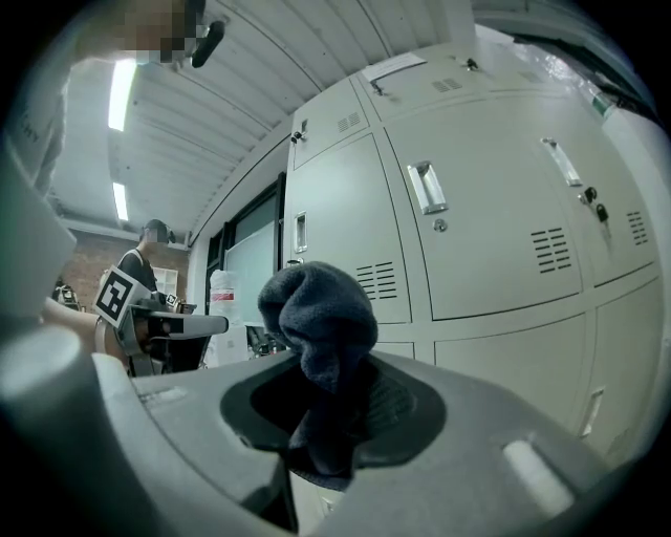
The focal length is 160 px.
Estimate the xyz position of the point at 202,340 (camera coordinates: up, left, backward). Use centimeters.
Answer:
(-9.7, 18.2, -16.8)

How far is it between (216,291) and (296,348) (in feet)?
4.795

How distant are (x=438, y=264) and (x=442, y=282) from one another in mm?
28

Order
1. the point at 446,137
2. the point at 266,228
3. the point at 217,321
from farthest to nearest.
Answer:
the point at 266,228 → the point at 446,137 → the point at 217,321

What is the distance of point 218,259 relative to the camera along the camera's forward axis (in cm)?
267.1

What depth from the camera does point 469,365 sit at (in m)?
0.168

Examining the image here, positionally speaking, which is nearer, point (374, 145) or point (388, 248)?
point (388, 248)

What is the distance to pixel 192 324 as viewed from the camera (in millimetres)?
151

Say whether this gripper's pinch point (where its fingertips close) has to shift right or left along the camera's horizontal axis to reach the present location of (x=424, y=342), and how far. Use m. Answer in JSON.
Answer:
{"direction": "right", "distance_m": 0.141}

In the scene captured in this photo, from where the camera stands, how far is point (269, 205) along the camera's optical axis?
2064 mm

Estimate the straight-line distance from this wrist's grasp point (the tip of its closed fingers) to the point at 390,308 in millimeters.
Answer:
171

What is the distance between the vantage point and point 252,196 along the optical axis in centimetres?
216.4

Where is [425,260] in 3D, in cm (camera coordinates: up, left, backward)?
(1.3, -13.9, -22.8)

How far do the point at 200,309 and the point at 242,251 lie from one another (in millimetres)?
1994

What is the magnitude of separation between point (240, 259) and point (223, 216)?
111.4 cm

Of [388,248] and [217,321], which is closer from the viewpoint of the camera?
[217,321]

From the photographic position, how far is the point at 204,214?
263.7 centimetres

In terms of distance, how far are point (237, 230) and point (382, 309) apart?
3.170m

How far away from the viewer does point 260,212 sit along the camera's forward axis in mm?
2196

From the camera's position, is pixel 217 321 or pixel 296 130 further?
pixel 296 130

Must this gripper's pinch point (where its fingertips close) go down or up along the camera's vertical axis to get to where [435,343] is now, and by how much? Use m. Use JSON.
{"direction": "down", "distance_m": 0.058}

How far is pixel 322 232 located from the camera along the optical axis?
34.8 centimetres

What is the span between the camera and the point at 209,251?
10.297ft

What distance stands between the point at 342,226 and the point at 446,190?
0.204 metres

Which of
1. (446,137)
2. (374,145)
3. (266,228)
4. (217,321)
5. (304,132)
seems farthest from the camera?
(266,228)

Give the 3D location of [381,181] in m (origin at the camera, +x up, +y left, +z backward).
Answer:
(0.173, -0.089, -0.285)

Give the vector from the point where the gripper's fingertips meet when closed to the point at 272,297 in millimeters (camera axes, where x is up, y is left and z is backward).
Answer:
(37, 28, 23)
